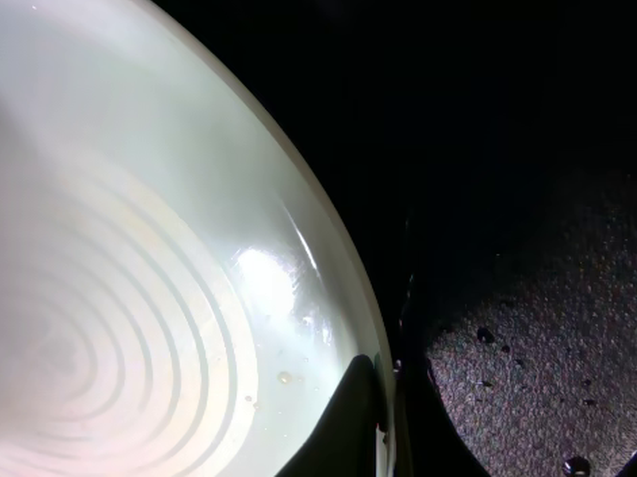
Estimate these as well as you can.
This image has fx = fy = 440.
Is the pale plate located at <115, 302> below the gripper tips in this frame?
No.
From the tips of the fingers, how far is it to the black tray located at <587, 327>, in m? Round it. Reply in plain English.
The black tray located at <587, 327> is located 0.05 m from the end effector's fingertips.
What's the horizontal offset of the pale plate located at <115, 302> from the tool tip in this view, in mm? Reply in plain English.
The sideways correction needed to align the end effector with the pale plate located at <115, 302> is 61 mm to the left.
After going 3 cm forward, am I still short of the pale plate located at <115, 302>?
No.
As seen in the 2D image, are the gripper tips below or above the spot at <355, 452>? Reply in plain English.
In the 2D image, the gripper tips are above the spot at <355, 452>.
